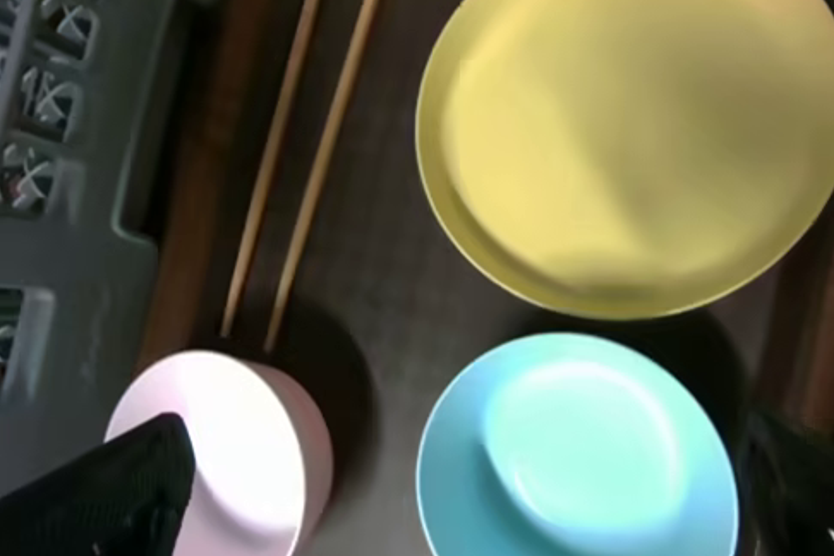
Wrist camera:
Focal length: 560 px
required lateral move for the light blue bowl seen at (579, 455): Right.
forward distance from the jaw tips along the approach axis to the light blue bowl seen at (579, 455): 12 cm.
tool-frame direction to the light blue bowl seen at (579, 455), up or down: Down.
